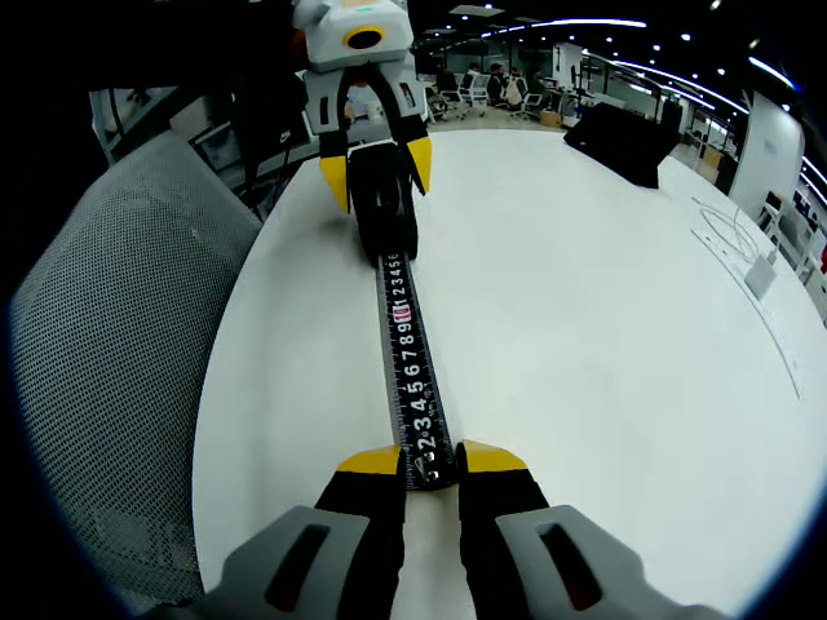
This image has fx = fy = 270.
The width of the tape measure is 2.5 cm.
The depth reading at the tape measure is 12.0 cm.
